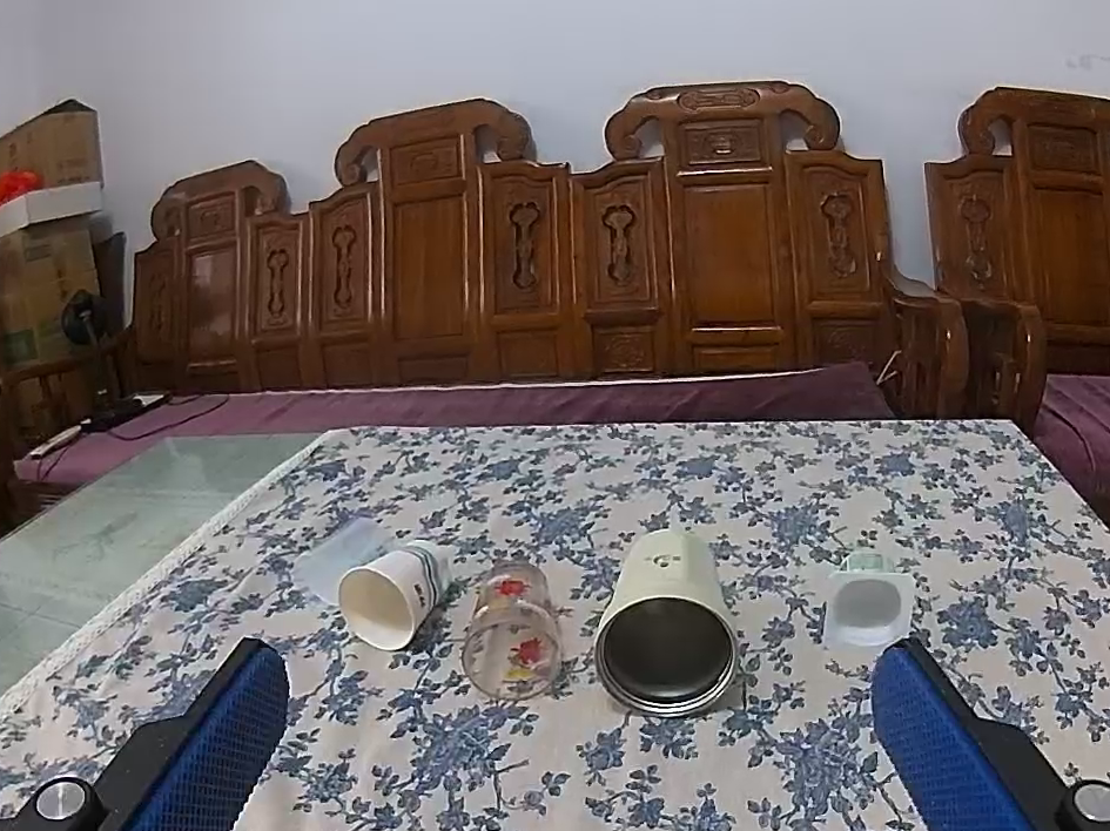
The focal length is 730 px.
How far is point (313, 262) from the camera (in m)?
1.772
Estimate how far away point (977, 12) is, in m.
1.254
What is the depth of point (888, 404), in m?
1.268
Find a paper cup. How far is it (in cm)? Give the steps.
Position in the image: (384, 601)
Edges: (363, 565), (428, 613)
Apparent size = sqrt((428 - 363)^2 + (613 - 565)^2) = 81 px
Actual size ≈ 6.2 cm
Depth = focal length * actual size / apparent size = 730 * 6.2 / 81 = 55.9 cm
